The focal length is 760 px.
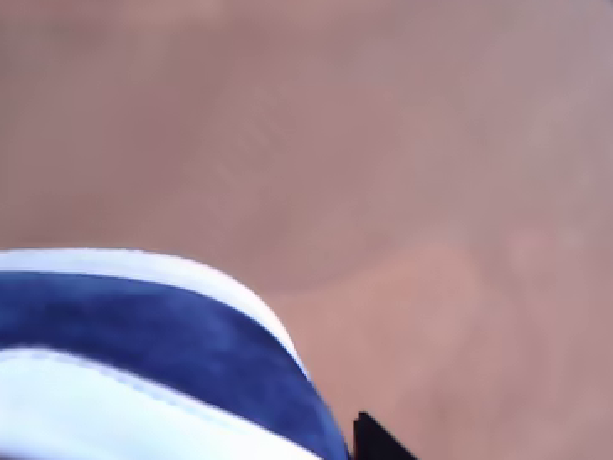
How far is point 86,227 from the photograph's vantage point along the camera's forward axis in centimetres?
27.8

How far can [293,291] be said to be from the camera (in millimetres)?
274

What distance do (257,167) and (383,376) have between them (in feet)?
0.29

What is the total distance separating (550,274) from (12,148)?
0.648 ft

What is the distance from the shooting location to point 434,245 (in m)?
0.27

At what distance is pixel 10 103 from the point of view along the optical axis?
27.9cm

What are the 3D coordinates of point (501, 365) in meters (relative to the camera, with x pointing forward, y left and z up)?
(0.269, -0.069, -0.048)

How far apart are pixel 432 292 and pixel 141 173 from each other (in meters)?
0.11

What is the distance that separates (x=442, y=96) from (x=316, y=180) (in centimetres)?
5.2

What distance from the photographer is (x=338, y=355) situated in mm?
273

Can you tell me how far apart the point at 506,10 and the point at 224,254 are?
129 millimetres

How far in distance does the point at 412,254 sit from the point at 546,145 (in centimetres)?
5.9

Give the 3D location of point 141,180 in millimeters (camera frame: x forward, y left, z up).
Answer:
(277, 59, 18)

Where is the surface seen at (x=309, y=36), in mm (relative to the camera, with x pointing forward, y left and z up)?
(272, -1, 68)

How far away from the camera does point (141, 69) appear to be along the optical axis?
276 millimetres

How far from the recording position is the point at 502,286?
269mm

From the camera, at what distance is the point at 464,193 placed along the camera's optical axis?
0.27 metres

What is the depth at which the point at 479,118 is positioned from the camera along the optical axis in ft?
0.88
